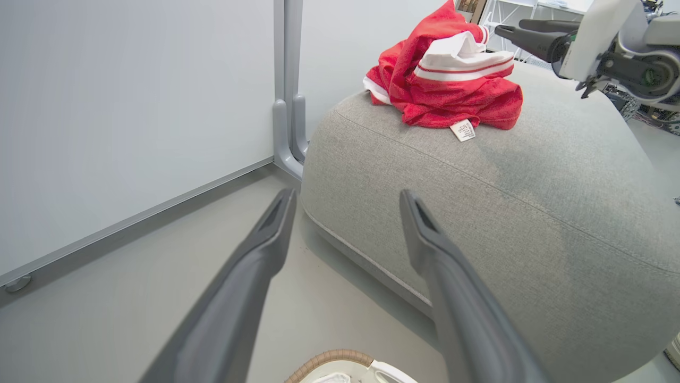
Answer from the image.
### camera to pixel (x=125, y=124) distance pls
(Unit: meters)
Around 0.397 m.

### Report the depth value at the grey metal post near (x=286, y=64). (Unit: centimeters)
About 59.5 cm.

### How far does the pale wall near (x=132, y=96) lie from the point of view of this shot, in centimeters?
It's 38.7 cm away.

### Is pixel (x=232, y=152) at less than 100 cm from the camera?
Yes.

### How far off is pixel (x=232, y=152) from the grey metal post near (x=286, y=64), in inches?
I get 9.3 in.

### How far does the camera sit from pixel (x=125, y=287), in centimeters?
About 42.7 cm.

